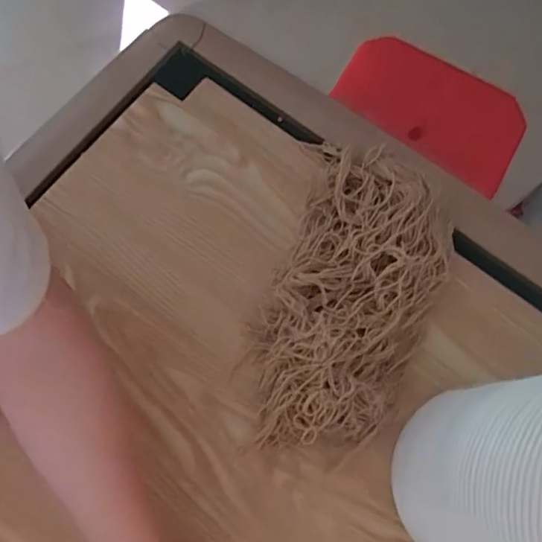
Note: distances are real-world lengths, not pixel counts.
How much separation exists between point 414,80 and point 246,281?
0.50 meters

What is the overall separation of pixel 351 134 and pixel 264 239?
0.520ft

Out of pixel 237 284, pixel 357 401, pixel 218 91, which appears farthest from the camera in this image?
pixel 218 91

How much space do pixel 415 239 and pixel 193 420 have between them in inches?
10.63

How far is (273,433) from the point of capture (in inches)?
19.50

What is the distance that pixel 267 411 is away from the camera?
49.6 cm

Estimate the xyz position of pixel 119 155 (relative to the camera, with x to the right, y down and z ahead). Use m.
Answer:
(-0.162, -0.124, 0.584)

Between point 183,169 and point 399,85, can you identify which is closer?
point 183,169

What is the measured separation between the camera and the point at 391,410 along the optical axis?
19.95 inches

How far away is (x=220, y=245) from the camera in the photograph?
1.856 ft

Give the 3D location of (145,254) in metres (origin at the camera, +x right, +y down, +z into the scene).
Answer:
(-0.129, -0.016, 0.562)

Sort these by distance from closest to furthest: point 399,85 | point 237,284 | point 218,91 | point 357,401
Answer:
1. point 357,401
2. point 237,284
3. point 218,91
4. point 399,85

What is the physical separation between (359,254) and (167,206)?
20.9cm

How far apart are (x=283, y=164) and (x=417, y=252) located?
0.18 m

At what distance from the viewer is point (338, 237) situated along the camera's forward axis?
1.741ft

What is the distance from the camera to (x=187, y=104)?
60.9 centimetres

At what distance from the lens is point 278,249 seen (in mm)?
563

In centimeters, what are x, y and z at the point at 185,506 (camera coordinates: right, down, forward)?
(-7.9, 21.7, 50.2)

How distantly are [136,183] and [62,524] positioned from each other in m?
0.34

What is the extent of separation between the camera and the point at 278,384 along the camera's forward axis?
1.616 feet

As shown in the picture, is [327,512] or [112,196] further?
[112,196]

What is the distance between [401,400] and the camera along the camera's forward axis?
52.3 cm

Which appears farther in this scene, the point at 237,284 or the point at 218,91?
the point at 218,91
